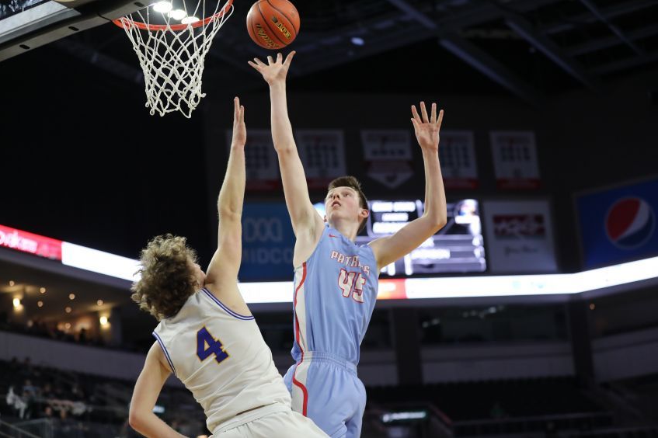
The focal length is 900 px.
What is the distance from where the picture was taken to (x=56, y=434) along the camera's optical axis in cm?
1224

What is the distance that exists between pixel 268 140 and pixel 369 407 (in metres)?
7.71

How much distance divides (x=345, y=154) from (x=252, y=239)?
12.3ft

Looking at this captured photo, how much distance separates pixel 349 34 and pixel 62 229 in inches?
336

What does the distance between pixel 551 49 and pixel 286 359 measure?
11072mm

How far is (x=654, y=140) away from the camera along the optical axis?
25558mm

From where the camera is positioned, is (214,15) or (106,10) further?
(214,15)

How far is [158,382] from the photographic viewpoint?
3561mm

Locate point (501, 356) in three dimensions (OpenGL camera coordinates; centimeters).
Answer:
(490, -391, -2547)

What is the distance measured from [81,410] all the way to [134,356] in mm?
8011

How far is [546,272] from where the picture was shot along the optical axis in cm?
2565

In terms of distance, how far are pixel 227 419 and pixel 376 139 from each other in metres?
22.6

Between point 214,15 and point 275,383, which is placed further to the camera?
point 214,15

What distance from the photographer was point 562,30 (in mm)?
24419

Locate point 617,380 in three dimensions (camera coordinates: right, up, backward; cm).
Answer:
(815, -455, -2531)

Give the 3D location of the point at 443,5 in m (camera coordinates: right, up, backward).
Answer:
(2.81, 5.25, -22.11)

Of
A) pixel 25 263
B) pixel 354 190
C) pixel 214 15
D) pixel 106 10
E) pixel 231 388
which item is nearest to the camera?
pixel 231 388

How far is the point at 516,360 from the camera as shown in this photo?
25.5 meters

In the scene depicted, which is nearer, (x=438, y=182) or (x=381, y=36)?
(x=438, y=182)

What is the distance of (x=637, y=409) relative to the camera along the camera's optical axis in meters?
24.2

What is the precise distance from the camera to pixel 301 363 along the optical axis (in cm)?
396

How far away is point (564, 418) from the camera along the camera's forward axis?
21.7 m

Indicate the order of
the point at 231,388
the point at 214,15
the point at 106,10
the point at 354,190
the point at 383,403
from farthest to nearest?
1. the point at 383,403
2. the point at 214,15
3. the point at 106,10
4. the point at 354,190
5. the point at 231,388
